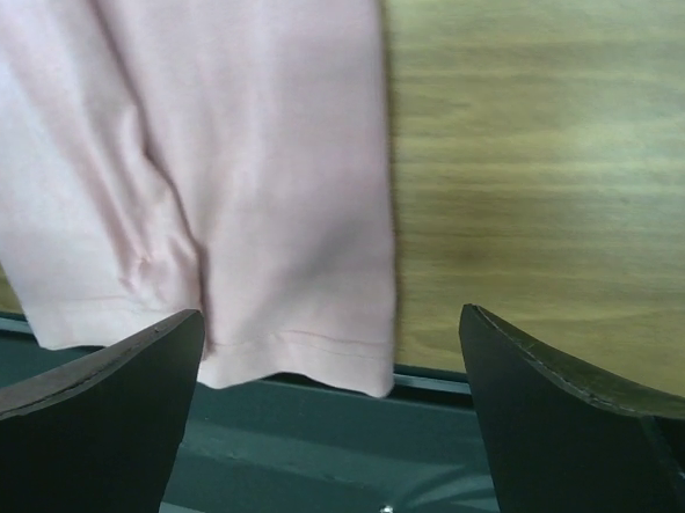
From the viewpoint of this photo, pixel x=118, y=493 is 94 millimetres away.
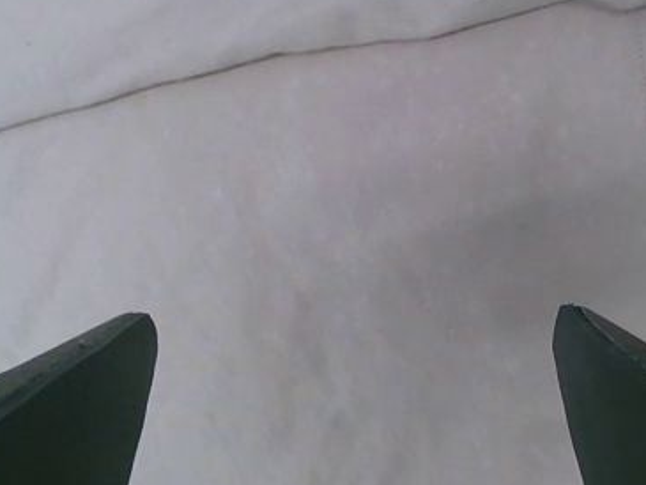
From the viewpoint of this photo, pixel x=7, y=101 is 272 millimetres away.
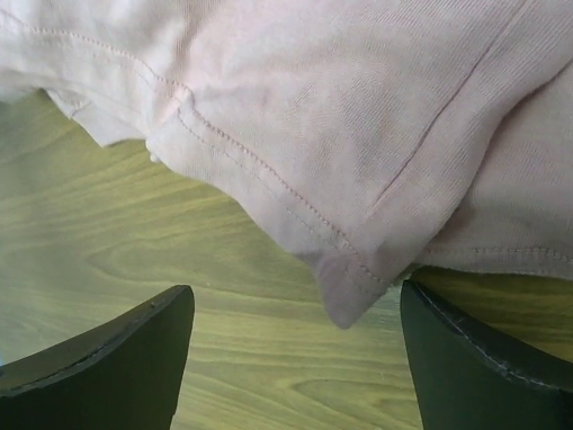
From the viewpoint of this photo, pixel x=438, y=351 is 105 millimetres away.
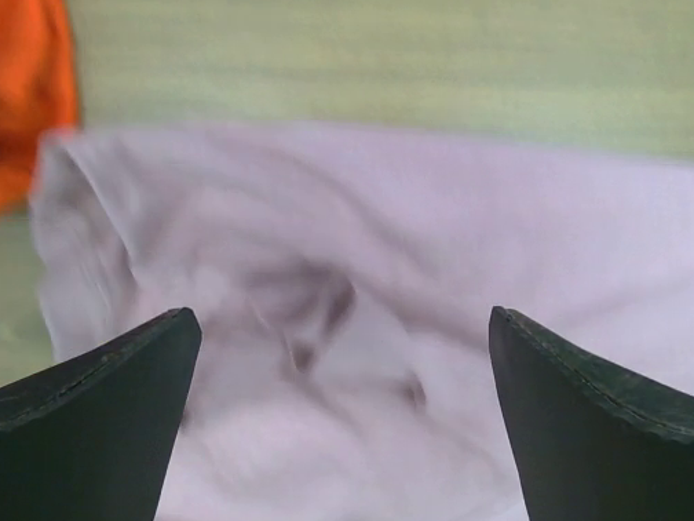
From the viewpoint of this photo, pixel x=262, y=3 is 229 millimetres away.
